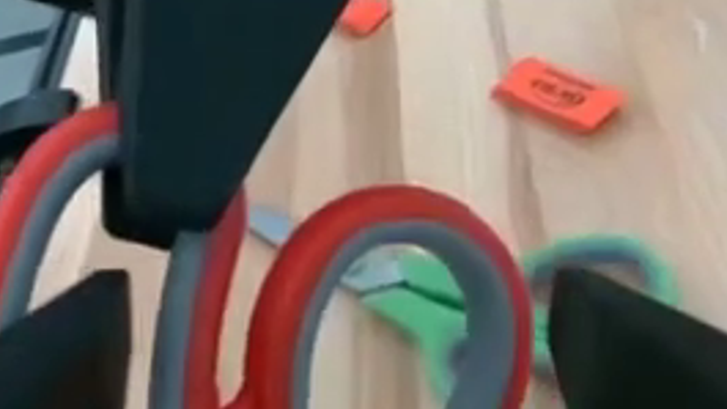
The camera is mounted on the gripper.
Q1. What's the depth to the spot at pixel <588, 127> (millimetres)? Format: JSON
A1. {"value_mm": 332}

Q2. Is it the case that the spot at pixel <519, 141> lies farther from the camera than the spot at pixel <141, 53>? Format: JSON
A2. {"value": true}

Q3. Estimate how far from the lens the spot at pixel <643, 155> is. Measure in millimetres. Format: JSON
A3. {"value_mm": 326}

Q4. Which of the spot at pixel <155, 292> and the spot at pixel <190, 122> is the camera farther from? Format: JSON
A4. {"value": "spot at pixel <155, 292>"}

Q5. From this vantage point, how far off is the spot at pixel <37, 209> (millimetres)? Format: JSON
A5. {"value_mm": 102}

